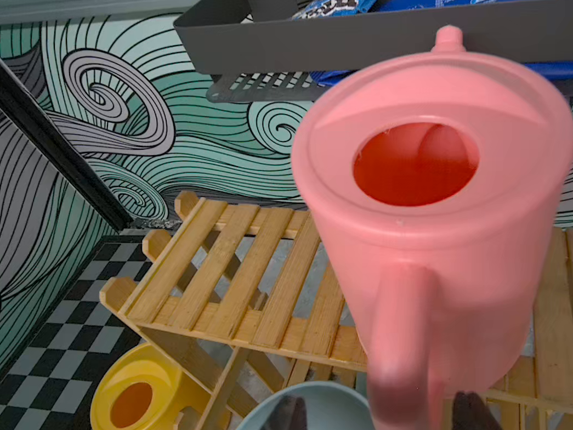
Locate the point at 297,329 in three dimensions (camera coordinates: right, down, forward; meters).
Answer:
(0.009, 0.065, 0.231)

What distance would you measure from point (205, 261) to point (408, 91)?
0.205m

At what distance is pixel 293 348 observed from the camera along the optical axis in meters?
0.224

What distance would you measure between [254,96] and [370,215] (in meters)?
0.234

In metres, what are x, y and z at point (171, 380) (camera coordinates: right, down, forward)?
(-0.110, 0.158, 0.422)

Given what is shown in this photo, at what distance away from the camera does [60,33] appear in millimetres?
586

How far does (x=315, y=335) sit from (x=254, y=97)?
0.612 feet

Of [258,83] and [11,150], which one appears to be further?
[11,150]

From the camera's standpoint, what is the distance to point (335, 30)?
242mm

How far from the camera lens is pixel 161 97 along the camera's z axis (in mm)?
597

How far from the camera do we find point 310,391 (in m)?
0.250

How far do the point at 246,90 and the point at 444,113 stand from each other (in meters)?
0.228

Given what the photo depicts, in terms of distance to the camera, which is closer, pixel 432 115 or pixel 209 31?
pixel 432 115

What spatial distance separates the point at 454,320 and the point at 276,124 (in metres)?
0.463

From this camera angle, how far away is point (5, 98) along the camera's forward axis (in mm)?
680

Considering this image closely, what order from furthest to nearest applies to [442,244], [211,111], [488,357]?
[211,111] → [488,357] → [442,244]

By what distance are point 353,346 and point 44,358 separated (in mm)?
554

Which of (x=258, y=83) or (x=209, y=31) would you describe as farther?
(x=258, y=83)

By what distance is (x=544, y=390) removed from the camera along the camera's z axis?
0.158 metres

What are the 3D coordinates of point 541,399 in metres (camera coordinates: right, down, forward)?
(0.122, 0.083, 0.157)

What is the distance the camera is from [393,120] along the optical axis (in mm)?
124

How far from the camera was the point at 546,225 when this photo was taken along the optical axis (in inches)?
4.03

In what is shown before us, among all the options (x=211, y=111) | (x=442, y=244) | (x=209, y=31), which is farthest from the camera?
(x=211, y=111)
